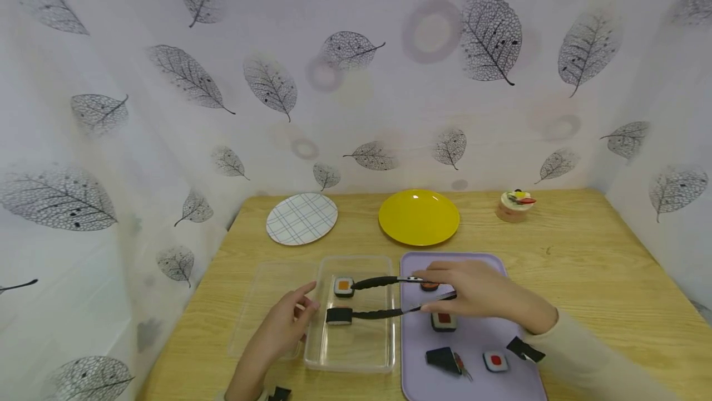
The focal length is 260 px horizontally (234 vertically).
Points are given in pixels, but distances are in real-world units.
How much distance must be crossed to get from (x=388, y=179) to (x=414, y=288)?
31.6cm

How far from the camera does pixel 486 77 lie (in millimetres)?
500

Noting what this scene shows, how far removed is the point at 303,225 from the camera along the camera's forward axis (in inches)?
28.04

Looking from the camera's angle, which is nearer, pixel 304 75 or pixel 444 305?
pixel 444 305

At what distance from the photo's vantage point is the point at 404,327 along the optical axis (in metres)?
0.498

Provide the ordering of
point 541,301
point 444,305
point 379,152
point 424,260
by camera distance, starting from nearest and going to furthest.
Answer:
point 541,301 < point 444,305 < point 424,260 < point 379,152

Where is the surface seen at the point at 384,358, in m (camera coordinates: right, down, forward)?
(0.051, 0.316, 0.474)

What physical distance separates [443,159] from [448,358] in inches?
18.39

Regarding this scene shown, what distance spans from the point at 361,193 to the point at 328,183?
0.331ft

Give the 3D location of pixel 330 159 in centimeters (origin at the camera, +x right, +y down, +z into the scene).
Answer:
(-6.8, -12.0, 68.7)

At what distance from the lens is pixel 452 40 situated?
0.453 metres

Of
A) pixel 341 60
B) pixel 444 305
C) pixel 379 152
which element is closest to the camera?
pixel 444 305

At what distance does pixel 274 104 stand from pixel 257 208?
1.171ft

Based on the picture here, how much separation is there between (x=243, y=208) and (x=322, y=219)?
259 millimetres

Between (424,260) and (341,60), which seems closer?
(341,60)

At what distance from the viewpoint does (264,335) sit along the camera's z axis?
396 millimetres

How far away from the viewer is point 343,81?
1.737ft

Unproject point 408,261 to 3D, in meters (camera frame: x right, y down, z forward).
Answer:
(0.116, 0.151, 0.592)

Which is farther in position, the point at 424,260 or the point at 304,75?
the point at 424,260

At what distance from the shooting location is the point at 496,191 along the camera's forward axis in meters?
0.714

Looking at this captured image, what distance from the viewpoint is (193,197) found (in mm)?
605

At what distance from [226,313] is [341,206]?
385 millimetres

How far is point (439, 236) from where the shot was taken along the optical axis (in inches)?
24.27
